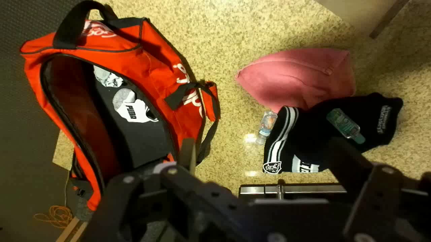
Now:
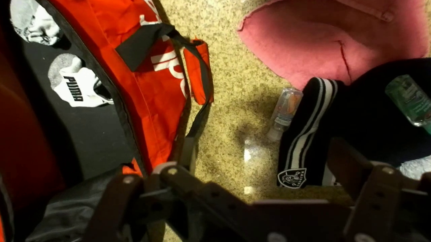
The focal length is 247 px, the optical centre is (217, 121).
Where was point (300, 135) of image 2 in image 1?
[276, 141]
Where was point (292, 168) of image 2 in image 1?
[272, 161]
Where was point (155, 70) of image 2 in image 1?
[184, 104]
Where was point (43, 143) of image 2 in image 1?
[110, 144]
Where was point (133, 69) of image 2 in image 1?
[173, 109]
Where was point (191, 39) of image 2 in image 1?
[205, 81]
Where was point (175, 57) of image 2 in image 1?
[196, 94]
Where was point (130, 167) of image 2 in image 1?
[167, 159]
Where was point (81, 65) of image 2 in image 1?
[135, 97]
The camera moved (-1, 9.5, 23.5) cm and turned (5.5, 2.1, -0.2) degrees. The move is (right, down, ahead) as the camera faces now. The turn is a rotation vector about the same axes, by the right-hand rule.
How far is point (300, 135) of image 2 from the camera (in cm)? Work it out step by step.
In image 1: (276, 141)
Lens distortion: small
Without the rotation = (276, 141) rotated by (-5.5, -2.1, 0.2) degrees = (267, 165)
Shift in x = 267 - 300 = -33 px
Pixels from centre = 267 - 217 = 50 px
Depth = (focal length * move right - pixels from centre * move ahead) / shift = (247 * (-1) - 50 * 23.5) / (-33) = (-247 - 1175) / (-33) = -1422 / (-33) = 43.1 cm
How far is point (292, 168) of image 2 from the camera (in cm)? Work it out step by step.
In image 1: (272, 161)
Lens distortion: small
Without the rotation = (272, 161) rotated by (-5.5, -2.1, 0.2) degrees = (263, 186)
Shift in x = 263 - 292 = -29 px
Pixels from centre = 263 - 217 = 46 px
Depth = (focal length * move right - pixels from centre * move ahead) / shift = (247 * (-1) - 46 * 23.5) / (-29) = (-247 - 1081) / (-29) = -1328 / (-29) = 45.8 cm
